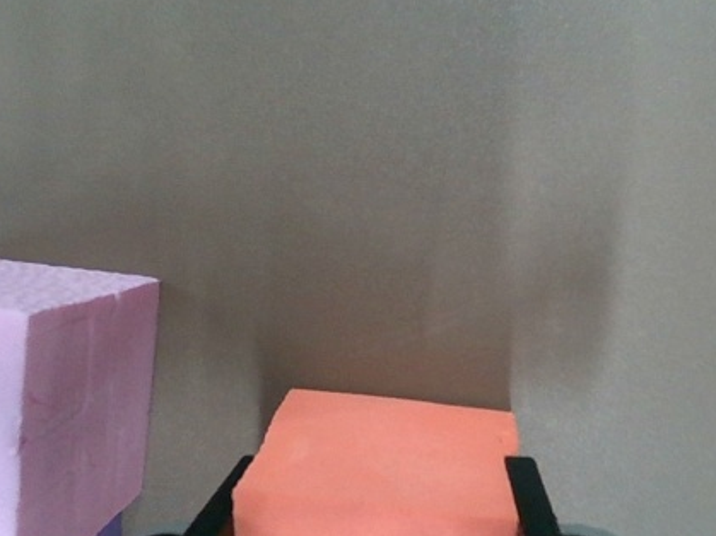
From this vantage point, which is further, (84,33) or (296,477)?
(84,33)

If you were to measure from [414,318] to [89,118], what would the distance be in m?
0.103

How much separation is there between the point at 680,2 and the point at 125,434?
184 mm

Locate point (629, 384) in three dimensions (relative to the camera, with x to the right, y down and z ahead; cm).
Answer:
(7.5, 3.2, 17.5)

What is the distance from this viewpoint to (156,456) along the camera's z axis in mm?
194

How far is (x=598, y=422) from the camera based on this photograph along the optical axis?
0.177 metres

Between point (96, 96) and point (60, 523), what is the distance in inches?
4.24

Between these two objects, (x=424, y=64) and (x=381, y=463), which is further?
(x=424, y=64)

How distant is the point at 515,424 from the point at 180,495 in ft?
0.319

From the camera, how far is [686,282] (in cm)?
17.0

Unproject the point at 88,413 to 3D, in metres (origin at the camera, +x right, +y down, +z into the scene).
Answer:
(-0.061, 0.033, 0.158)

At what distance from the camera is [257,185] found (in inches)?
7.19

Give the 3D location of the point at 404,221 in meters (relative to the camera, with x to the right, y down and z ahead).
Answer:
(0.013, -0.013, 0.179)

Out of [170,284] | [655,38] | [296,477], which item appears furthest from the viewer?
[170,284]

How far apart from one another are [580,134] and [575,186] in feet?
0.046

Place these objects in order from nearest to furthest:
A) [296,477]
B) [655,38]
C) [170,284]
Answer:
1. [296,477]
2. [655,38]
3. [170,284]

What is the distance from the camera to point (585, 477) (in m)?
0.179

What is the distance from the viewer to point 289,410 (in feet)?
0.556

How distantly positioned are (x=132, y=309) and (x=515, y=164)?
0.346ft

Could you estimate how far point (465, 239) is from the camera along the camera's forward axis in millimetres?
177

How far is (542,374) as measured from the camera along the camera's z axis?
0.178 m

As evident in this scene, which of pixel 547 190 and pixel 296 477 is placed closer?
pixel 296 477

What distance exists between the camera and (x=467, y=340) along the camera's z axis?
0.180 meters
